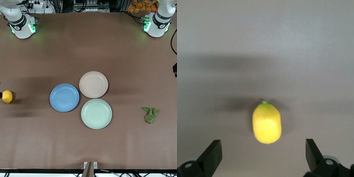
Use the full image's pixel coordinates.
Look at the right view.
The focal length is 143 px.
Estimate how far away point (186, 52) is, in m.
0.288
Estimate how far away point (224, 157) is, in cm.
35.6
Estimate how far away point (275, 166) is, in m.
0.369
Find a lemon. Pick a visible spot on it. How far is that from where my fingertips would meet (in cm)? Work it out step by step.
Where the fingertips would meet: at (264, 140), depth ~ 16.4 cm
Lemon: at (266, 123), depth ~ 26.8 cm
Forward = object depth - fingertip depth = 26.8 - 16.4 = 10.4 cm
Right of the fingertips ~ -0.2 cm
Down from the fingertips ~ 0.5 cm
Total distance = sqrt(forward**2 + right**2 + down**2) = sqrt(10.4**2 + (-0.2)**2 + 0.5**2) = 10.4 cm
